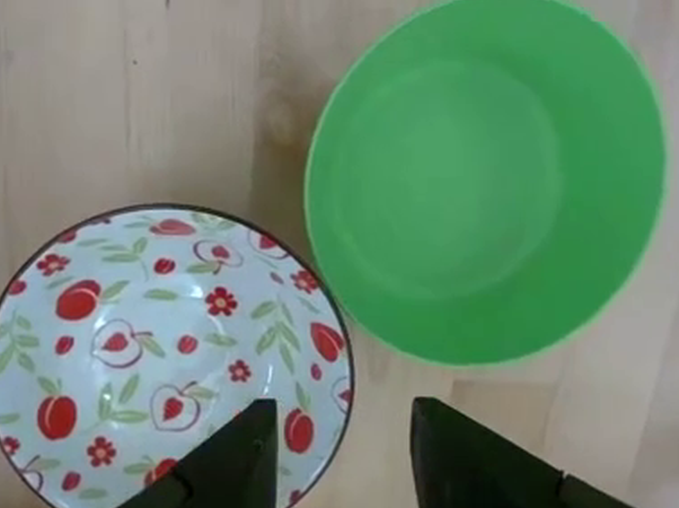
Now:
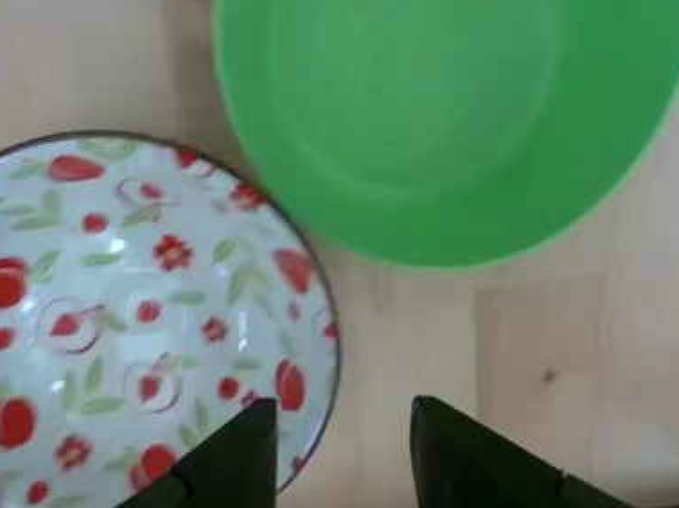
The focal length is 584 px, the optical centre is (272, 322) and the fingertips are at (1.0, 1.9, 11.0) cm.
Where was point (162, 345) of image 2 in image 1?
[191, 375]
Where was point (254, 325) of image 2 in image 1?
[276, 375]
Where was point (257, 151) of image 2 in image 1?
[318, 245]
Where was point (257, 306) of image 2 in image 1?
[281, 360]
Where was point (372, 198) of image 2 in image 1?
[389, 290]
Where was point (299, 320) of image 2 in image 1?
[319, 381]
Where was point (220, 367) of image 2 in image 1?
[237, 403]
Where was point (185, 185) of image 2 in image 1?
[254, 257]
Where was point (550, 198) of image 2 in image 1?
[531, 323]
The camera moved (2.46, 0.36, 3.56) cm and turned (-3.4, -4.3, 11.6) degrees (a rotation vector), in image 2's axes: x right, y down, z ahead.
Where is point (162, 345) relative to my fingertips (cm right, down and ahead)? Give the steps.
In image 1: (191, 375)
Lens distortion: small
Without the rotation = (191, 375) rotated by (3.4, 4.3, -11.6) degrees = (244, 351)
Parallax in x = 244 - 162 = 82 px
Pixels from centre = 244 - 272 = -28 px
Depth = (focal length · move right - pixels from centre · move ahead) / parallax = (584 · 2.46 - (-28) · 3.56) / 82 = (1436.64 - (-99.68)) / 82 = 1536.32 / 82 = 18.7 cm
Right of the camera = (x - centre x) · depth / focal length = (162 - 272) · 18.7 / 584 = -3.5 cm
Down from the camera = (y - centre y) · depth / focal length = (345 - 322) · 18.7 / 584 = 0.7 cm
From the fingertips = (right, down, depth) - fingertips = (-3.5, 0.7, 18.7) - (1.0, 1.9, 11.0) = (-4.5, -1.2, 7.7) cm
Would closing now pinch that exact spot? no
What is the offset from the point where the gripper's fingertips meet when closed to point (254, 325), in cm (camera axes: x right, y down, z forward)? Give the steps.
In image 1: (276, 375)
Lens distortion: small
Without the rotation = (276, 375) rotated by (3.4, 4.3, -11.6) degrees = (327, 334)
Parallax in x = 327 - 254 = 73 px
Pixels from centre = 327 - 272 = 55 px
Depth = (focal length · move right - pixels from centre · move ahead) / parallax = (584 · 2.46 - 55 · 3.56) / 73 = (1436.64 - 195.8) / 73 = 1240.84 / 73 = 17.0 cm
Right of the camera = (x - centre x) · depth / focal length = (254 - 272) · 17.0 / 584 = -0.5 cm
Down from the camera = (y - centre y) · depth / focal length = (325 - 322) · 17.0 / 584 = 0.1 cm
From the fingertips = (right, down, depth) - fingertips = (-0.5, 0.1, 17.0) - (1.0, 1.9, 11.0) = (-1.5, -1.8, 6.0) cm
Would closing now pinch that exact spot? no
